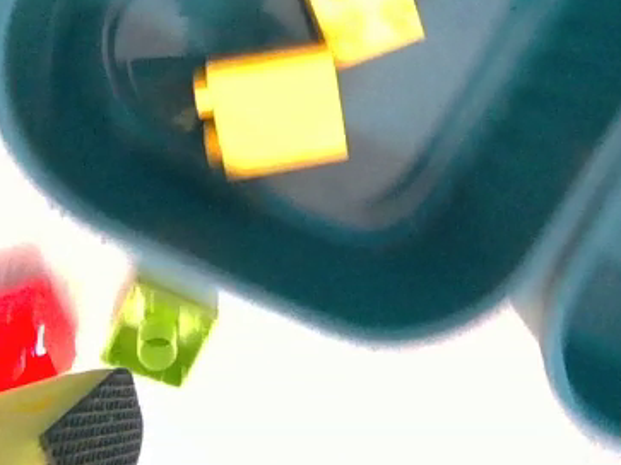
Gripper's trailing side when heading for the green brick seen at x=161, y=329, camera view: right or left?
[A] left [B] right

B

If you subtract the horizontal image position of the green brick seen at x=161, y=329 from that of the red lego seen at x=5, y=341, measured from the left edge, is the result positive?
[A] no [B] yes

A

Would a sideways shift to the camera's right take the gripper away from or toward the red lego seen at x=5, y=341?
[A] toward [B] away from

B

